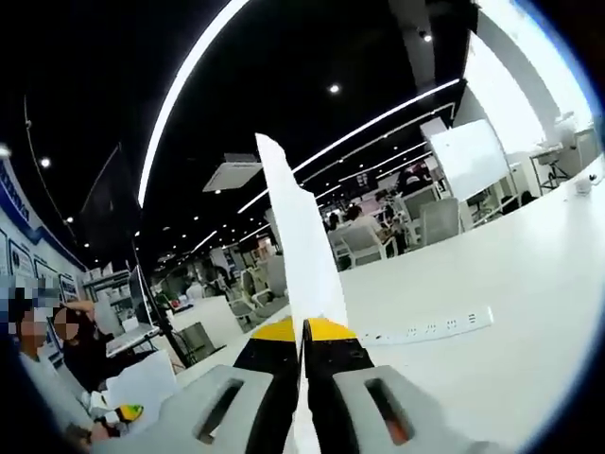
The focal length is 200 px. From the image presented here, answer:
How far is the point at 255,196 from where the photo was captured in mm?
5075

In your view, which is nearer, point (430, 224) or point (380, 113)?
point (430, 224)

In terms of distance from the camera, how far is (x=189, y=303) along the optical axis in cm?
235.7

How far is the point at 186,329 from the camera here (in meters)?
1.608

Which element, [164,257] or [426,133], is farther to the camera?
[164,257]

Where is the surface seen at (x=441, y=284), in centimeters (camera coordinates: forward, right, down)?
(41.5, 36.3, 14.1)

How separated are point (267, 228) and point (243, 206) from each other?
2.855ft

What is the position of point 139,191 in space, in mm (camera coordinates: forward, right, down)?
(2111, -2342, -553)

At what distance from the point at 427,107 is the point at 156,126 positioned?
5569mm

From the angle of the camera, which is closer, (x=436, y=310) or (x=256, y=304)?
(x=436, y=310)

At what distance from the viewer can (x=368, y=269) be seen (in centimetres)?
88.8

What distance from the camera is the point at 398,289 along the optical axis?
0.529m

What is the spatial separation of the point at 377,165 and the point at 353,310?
220.48 inches

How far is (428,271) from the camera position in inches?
20.88

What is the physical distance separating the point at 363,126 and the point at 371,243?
8.936 ft

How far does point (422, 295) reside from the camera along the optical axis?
424mm

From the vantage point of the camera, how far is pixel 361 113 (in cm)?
334.1

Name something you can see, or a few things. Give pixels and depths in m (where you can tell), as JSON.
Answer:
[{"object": "wide white table", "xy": [529, 284]}, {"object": "thin sheet", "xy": [301, 251]}, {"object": "white power strip", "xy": [430, 326], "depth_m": 0.294}]
